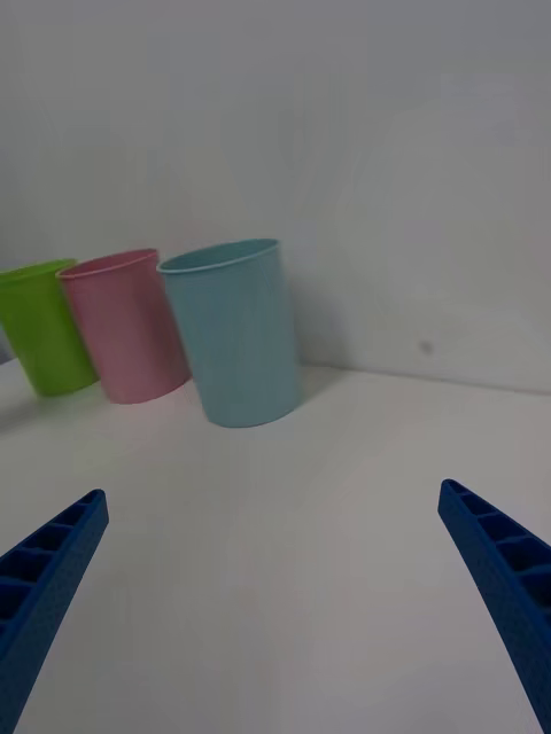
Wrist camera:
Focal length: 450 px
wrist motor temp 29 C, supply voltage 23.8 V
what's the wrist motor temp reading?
29 C

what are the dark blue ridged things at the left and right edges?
the gripper's fingers

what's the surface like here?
It's a plain white surface against a white wall.

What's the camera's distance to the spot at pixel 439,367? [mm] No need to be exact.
573 mm

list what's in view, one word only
cups

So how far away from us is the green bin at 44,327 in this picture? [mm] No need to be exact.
760 mm

